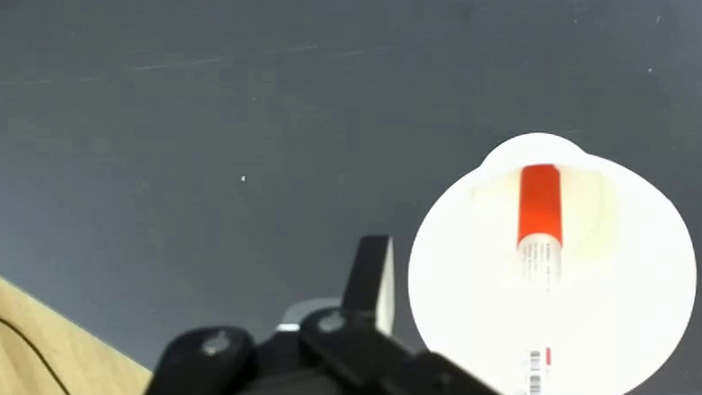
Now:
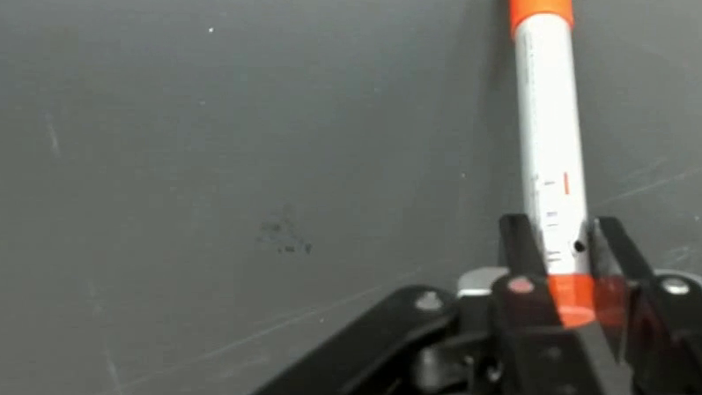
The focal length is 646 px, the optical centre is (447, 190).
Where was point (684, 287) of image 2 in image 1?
on the gripper
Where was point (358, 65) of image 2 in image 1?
out of view
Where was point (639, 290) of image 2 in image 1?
on the gripper
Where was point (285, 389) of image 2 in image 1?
on the gripper
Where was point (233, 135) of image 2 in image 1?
out of view
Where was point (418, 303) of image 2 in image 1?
on the gripper
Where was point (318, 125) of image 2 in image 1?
out of view
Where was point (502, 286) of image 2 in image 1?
on the gripper
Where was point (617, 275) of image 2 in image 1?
on the gripper
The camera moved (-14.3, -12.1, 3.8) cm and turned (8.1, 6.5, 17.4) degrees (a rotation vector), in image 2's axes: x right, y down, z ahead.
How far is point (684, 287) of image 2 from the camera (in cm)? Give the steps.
Same point in image 1: it moves with the camera, so can't triangulate
Depth by eye ≈ 12.6 cm
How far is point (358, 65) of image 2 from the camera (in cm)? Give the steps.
Same point in image 1: out of view, so can't triangulate
Depth by eye ≈ 22.9 cm
